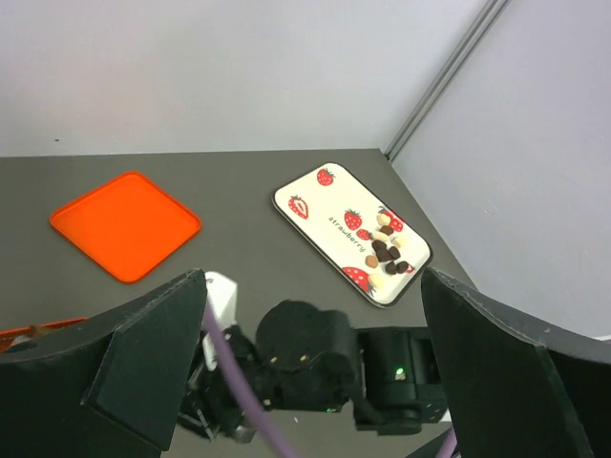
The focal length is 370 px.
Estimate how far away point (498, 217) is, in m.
0.893
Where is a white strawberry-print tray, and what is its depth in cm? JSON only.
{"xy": [327, 204], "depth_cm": 88.1}
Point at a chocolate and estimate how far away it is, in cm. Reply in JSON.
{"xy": [383, 253], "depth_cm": 83.8}
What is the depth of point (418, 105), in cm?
102.2
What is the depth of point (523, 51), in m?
0.793
